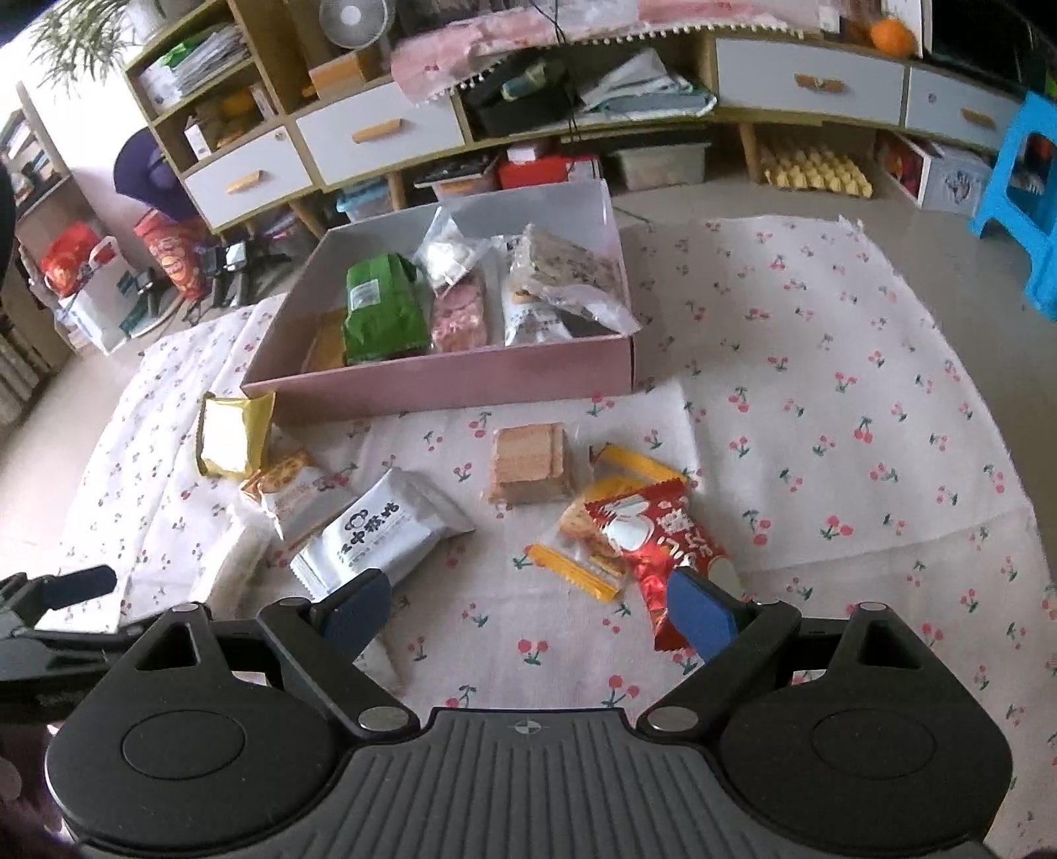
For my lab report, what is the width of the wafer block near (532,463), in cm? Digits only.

3.9

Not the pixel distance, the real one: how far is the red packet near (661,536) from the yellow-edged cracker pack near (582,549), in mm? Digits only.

41

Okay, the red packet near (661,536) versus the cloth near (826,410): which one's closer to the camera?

red packet

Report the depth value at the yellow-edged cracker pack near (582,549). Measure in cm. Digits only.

22.8

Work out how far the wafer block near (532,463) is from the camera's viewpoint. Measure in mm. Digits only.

239

